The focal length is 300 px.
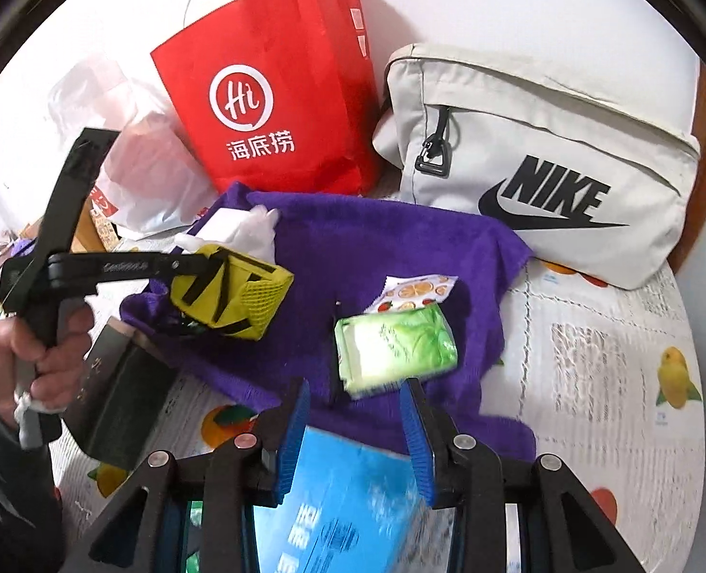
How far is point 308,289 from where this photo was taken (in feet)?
0.875

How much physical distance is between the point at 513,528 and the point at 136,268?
0.284 meters

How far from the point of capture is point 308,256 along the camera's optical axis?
11.59 inches

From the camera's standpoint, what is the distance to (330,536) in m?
0.095

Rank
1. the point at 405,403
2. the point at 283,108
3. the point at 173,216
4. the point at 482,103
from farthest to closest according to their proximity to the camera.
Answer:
the point at 173,216 → the point at 283,108 → the point at 482,103 → the point at 405,403

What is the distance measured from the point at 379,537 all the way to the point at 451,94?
29.9cm

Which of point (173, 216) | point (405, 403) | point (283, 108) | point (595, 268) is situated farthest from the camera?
point (173, 216)

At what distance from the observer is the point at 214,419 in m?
0.202

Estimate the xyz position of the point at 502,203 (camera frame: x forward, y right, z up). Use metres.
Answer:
(0.221, 0.125, 0.072)

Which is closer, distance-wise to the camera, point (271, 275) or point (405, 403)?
point (405, 403)

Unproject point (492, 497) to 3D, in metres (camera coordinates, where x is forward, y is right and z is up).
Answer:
(0.050, 0.032, -0.048)

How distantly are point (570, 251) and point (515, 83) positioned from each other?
15.4cm

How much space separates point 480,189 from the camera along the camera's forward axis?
22.5cm

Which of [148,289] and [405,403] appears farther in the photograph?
[148,289]

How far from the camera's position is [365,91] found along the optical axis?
0.924ft

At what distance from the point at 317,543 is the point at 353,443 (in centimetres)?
5.4

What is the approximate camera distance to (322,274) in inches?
10.84

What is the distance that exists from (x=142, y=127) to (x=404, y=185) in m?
0.376

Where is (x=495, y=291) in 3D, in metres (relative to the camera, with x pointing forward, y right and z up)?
(0.198, 0.104, -0.002)

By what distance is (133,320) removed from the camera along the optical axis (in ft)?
0.758

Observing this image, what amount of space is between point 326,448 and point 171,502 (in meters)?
0.086

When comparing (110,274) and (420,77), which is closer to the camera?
(110,274)

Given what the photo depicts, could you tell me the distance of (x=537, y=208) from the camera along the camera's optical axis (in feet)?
0.676
